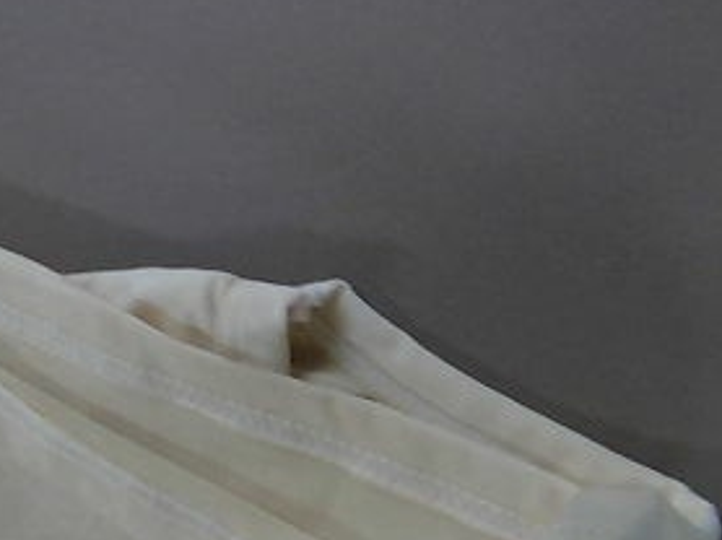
The camera's distance to pixel (671, 380) comes out to 11 inches.
The estimated distance from pixel (253, 369) to pixel (333, 32) is 3 inches.
Between pixel (559, 258) and pixel (110, 128), the distance is 5 inches.
The camera is separated from pixel (253, 369) by 12 inches.
Relative to the camera, pixel (598, 81) sits at a depth of 11 inches.
In camera coordinates, pixel (559, 258) has a depth of 11 inches.
